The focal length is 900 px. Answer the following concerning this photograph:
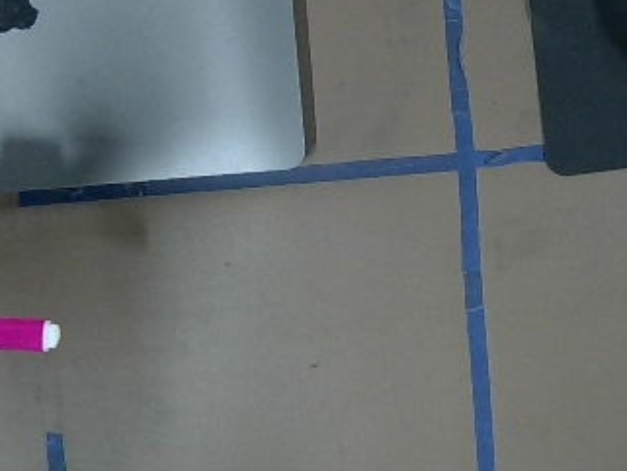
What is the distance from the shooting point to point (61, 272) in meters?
0.53

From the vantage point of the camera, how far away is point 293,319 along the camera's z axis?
0.52 m

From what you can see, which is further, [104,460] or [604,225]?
[104,460]

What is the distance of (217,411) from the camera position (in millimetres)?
533

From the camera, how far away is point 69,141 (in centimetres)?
50.5

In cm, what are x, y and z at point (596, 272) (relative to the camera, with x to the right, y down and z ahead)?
(16.0, 2.1, 50.3)

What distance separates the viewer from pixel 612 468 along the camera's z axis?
0.52 meters

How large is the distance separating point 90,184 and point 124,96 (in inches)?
2.07

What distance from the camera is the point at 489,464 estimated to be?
0.53 meters

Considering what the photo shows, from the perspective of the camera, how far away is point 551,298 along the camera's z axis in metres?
0.51

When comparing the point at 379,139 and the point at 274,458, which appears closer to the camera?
the point at 379,139

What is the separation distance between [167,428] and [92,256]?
0.355ft

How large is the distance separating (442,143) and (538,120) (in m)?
0.06

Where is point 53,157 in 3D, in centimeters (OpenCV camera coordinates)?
(-14.3, -4.4, 50.7)

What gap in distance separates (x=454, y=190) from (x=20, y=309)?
0.838ft

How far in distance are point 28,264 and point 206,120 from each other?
132mm

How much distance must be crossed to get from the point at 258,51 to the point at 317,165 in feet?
0.23

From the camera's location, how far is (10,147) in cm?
50.8

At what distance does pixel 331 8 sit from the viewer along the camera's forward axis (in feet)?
1.60

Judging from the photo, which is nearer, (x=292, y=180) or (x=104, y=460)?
(x=292, y=180)

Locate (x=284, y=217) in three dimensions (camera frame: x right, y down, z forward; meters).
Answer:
(-0.016, -0.010, 0.510)
